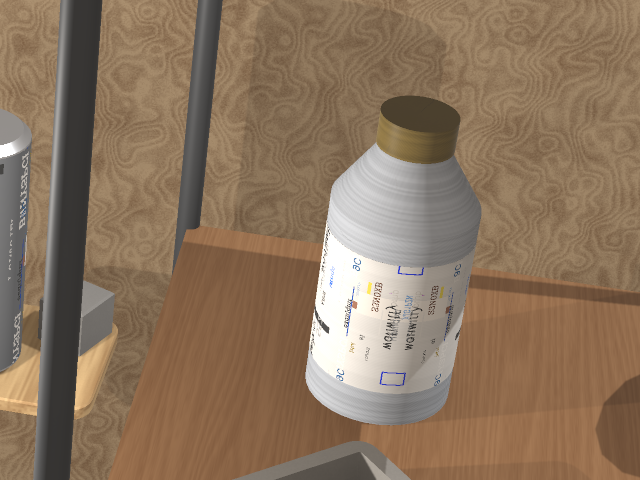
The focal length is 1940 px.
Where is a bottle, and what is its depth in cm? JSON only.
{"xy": [395, 270], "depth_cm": 71.9}
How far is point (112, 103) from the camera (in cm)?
139.0
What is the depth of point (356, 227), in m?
0.718
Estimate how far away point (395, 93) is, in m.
1.405
